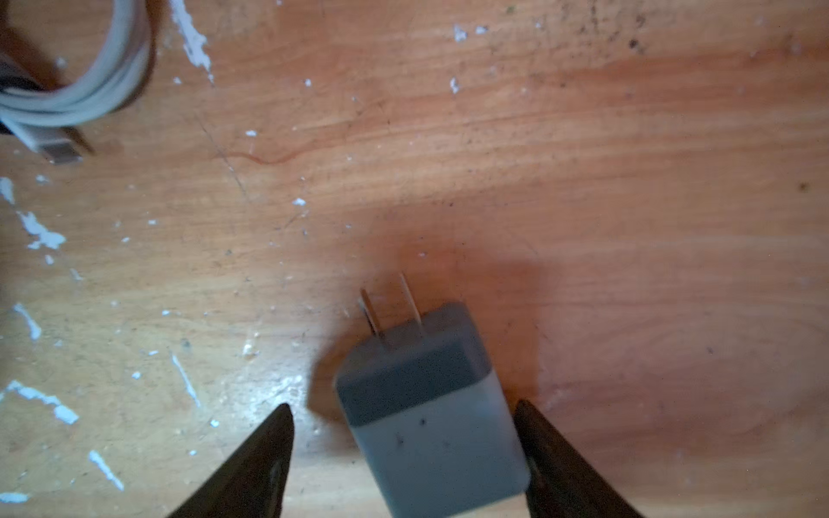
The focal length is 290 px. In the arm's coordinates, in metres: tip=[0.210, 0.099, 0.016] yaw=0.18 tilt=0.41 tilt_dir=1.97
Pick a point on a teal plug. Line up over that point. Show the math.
Teal plug: pixel (426, 431)
Where the gripper would land: (407, 417)
Offset right in the picture ≈ 0.007 m
Offset up in the picture ≈ 0.010 m, after correcting for the viewing angle (in raw pixels, the point is below the landing spot)
Picture right, in the arm's axes = (cos(yaw), sin(yaw)) = (cos(0.18), sin(0.18)) = (0.984, 0.179)
Picture up, in the arm's axes = (-sin(yaw), cos(yaw)) = (-0.179, 0.984)
Move = offset right × picture right + offset up × picture up = 0.007 × (0.984, 0.179) + 0.010 × (-0.179, 0.984) = (0.005, 0.011) m
New position = tip + move = (0.210, 0.099) + (0.005, 0.011) = (0.215, 0.110) m
Distance to move = √(0.005² + 0.011²) = 0.012 m
Lined up to begin with (within 0.02 m)? 0.012 < 0.02, so yes
